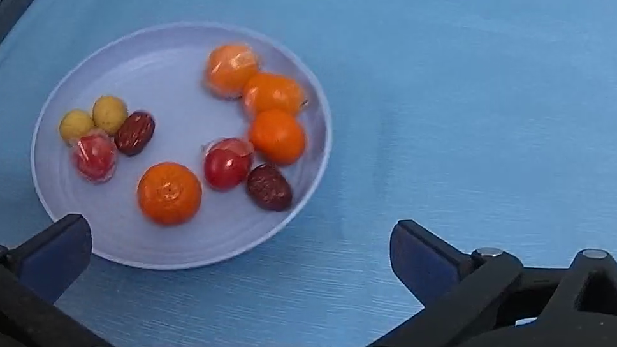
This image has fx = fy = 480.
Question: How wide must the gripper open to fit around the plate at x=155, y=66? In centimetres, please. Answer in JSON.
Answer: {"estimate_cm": 19.7}

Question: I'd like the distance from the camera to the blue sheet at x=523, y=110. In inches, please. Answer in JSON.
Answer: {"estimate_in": 12.8}

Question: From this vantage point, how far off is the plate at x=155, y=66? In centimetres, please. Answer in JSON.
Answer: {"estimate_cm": 36.3}

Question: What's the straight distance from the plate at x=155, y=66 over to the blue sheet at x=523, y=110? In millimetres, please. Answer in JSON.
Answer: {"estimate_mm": 289}

